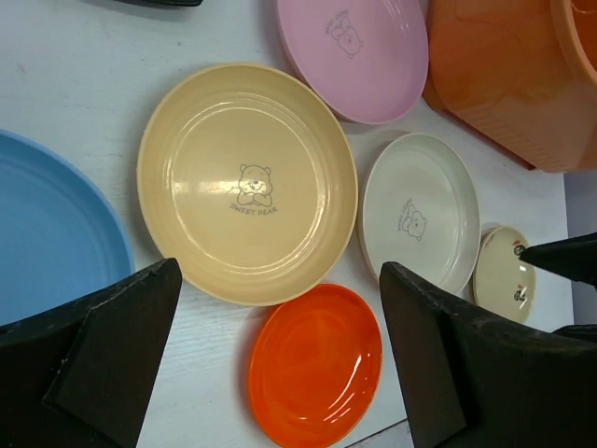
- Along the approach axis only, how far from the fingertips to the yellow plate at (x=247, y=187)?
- 14.7 centimeters
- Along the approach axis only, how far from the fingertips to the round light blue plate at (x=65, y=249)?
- 6.2 centimeters
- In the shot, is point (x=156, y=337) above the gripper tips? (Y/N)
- N
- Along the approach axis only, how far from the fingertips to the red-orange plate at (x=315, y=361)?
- 4.1 centimeters
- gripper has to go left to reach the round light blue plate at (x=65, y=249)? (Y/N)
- Y
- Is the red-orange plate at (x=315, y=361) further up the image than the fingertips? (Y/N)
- N
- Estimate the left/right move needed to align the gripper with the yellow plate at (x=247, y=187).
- 3.4 centimeters left
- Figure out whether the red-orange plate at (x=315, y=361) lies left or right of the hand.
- right
